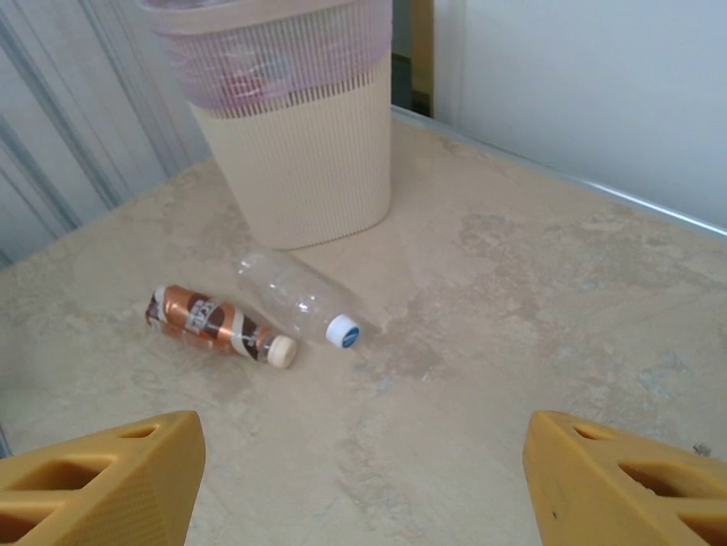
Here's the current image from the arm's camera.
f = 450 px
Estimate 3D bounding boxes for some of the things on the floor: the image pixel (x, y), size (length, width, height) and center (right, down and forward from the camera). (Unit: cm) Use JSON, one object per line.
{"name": "brown labeled plastic bottle", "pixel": [201, 321], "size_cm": [16.2, 4.4, 6.5], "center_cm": [-14.9, 6.4, 47.2]}
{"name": "clear plastic bottle", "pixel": [307, 306], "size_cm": [16.3, 6.3, 5.2], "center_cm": [-6.8, 3.6, 49.5]}

